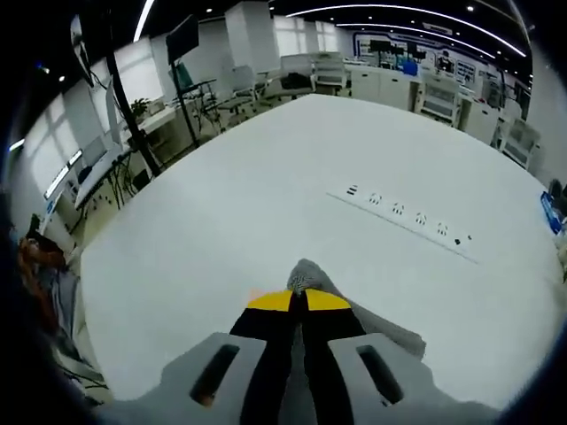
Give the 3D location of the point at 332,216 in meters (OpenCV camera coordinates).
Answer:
(0.061, 0.013, 0.274)

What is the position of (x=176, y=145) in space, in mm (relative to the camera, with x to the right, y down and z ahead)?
(-1873, -1013, 2515)

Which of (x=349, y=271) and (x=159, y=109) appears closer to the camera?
(x=349, y=271)

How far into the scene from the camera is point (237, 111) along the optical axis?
2683 mm

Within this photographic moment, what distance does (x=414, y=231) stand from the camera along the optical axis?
23.3 cm

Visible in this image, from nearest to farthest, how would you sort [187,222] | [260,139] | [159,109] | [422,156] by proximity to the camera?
[187,222] → [422,156] → [260,139] → [159,109]

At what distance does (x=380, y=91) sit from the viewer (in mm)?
1911

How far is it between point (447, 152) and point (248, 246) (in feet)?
1.79

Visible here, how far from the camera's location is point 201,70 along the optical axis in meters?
3.08

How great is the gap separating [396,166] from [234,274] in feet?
1.18

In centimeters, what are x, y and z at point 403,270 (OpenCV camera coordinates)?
(14.2, 8.0, 19.8)

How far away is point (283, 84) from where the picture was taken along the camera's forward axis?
2.12 m

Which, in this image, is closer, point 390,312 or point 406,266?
point 390,312

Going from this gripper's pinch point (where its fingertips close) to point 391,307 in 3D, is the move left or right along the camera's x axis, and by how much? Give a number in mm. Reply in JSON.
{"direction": "right", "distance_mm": 102}

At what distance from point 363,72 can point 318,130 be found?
2.31 m

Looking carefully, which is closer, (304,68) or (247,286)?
(247,286)

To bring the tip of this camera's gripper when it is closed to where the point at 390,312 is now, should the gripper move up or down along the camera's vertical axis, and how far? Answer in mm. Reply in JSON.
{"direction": "down", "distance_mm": 63}

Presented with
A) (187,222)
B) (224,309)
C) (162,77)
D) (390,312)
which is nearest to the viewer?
(390,312)

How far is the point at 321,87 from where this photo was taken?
230.1 centimetres

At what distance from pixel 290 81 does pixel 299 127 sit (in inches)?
82.89

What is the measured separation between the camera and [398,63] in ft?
11.01

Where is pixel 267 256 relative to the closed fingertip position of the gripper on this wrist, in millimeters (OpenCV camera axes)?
(-43, 9, 114)

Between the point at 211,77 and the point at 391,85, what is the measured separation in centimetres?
383.7

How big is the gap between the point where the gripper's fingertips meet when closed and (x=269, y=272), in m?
0.11

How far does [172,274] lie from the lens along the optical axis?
232 mm

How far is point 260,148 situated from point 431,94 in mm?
2416

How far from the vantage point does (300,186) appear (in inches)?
13.01
